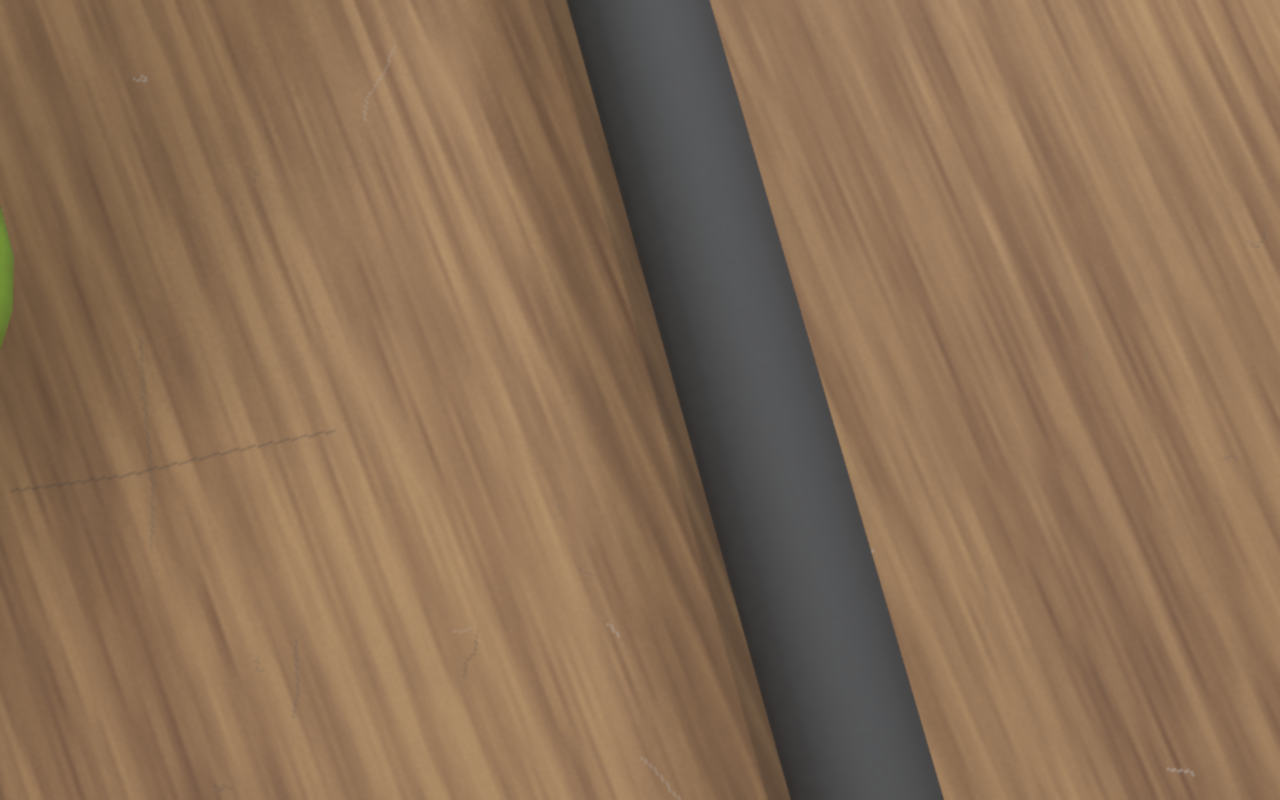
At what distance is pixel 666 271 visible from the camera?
21.91 inches

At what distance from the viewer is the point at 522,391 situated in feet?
1.878

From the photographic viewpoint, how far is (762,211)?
560 mm

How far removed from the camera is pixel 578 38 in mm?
576

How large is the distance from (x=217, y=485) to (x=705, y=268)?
95mm

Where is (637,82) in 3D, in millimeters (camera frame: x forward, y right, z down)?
(563, 0, -56)

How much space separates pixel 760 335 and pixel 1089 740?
0.091 m

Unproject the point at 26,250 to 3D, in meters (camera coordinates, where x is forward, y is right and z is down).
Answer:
(0.578, -0.111, -0.027)

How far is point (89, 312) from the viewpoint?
57.5 centimetres

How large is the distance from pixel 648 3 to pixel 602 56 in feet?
0.041

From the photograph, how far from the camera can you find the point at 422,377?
573mm

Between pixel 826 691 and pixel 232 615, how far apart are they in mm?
107

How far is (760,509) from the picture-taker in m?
0.542

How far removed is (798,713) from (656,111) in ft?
0.356

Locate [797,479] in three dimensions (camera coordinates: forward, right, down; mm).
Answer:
(542, 27, 13)

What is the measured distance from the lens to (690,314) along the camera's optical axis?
552 millimetres

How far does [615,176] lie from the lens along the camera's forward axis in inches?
22.97

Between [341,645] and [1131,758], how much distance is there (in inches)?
5.47
